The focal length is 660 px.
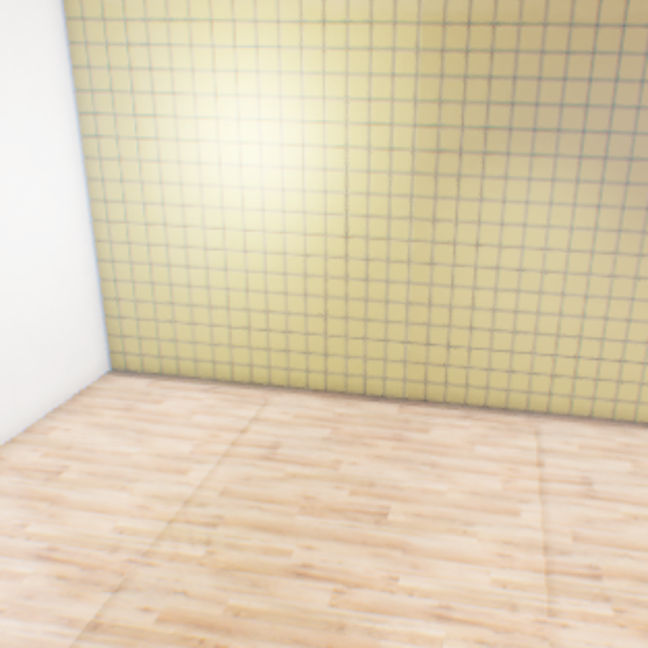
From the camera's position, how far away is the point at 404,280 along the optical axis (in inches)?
281

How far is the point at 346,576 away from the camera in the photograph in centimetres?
481

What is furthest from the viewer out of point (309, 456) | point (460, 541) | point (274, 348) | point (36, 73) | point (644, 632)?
point (274, 348)

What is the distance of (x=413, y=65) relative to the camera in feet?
21.1

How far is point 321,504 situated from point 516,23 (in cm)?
471

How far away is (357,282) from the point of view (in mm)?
7302

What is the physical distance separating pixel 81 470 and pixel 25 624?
1906mm

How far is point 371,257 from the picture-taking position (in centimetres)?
717

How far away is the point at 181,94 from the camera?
282 inches

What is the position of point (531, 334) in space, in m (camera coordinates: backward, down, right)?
(-6.96, 0.13, 2.26)

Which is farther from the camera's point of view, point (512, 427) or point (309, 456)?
point (512, 427)

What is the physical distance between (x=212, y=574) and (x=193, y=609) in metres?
0.35

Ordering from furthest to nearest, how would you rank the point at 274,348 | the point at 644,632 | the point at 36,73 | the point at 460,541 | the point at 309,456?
the point at 274,348 > the point at 36,73 > the point at 309,456 > the point at 460,541 > the point at 644,632

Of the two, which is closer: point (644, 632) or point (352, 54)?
point (644, 632)

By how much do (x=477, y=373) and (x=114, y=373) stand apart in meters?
4.41

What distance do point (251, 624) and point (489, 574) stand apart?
175 centimetres

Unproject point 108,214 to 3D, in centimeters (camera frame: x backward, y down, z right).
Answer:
(-783, -122, -239)

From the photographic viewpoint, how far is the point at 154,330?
818 cm

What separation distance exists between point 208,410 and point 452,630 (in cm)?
391

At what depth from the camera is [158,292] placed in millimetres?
7997

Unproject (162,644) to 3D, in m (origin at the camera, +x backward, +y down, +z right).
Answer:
(-4.28, 2.06, -1.01)

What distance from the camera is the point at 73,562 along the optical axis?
508cm

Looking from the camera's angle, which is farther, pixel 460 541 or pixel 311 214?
pixel 311 214
